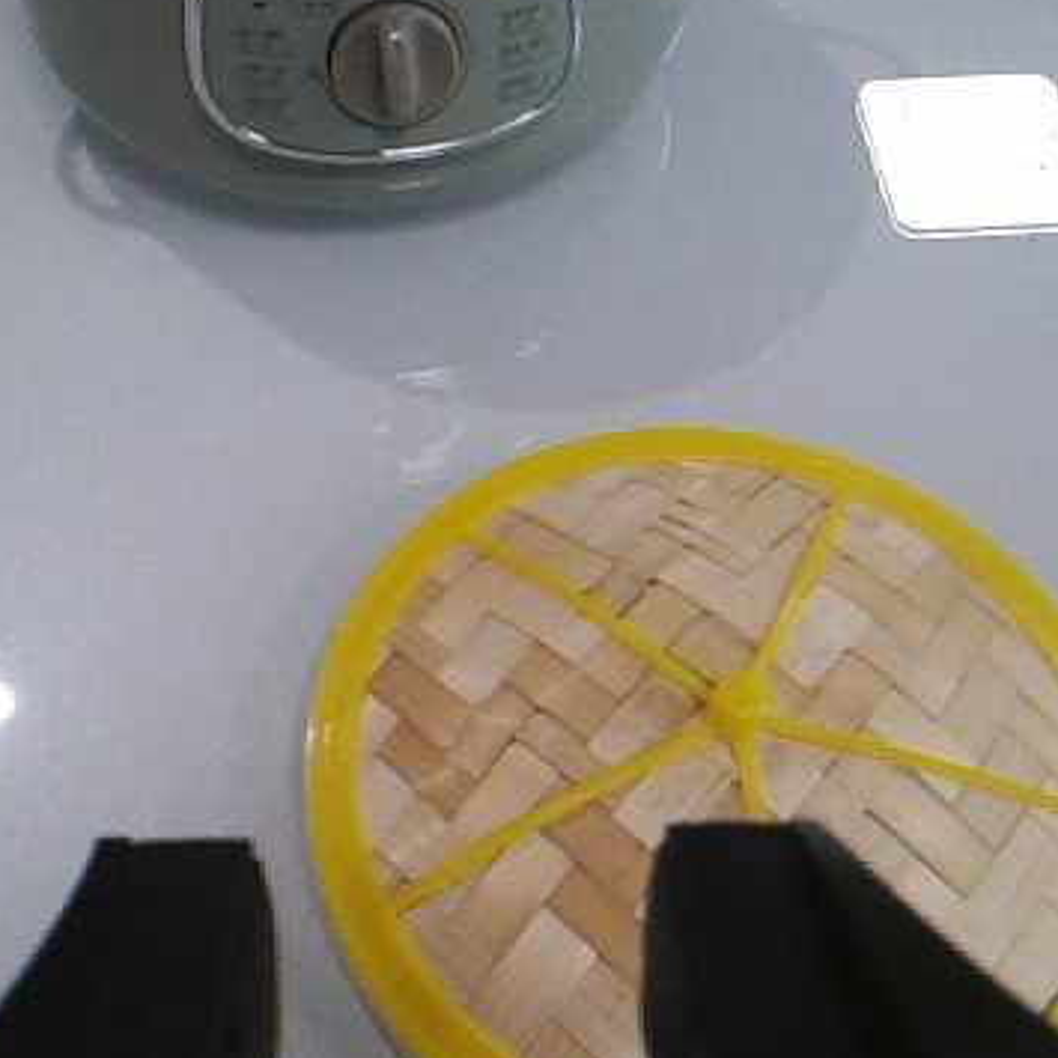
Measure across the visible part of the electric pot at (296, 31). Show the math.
Real size ≈ 21.7 cm
Opposite edges: (37, 34), (672, 34)
Apparent size = 672 − 37 = 635 px
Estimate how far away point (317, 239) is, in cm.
52.5
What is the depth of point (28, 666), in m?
0.427
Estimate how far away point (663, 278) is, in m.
0.516
